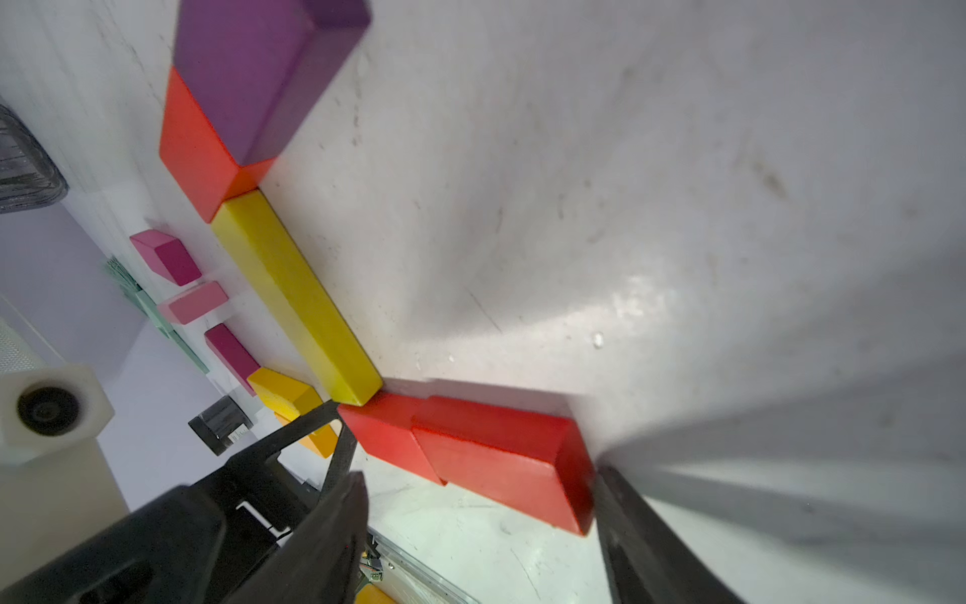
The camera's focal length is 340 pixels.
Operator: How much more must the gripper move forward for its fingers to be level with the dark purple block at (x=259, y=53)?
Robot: 19mm
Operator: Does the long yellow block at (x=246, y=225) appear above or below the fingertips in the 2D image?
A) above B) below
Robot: A)
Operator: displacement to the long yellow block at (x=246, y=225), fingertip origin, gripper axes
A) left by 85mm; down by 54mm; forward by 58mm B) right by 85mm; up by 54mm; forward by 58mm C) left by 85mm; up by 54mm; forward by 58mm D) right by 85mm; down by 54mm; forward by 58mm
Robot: C)
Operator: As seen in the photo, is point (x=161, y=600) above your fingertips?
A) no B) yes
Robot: A)
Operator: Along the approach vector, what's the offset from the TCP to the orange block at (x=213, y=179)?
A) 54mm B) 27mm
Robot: A)
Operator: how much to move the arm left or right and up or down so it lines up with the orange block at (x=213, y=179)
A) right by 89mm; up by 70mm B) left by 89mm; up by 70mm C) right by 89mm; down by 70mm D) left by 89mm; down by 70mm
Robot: B)
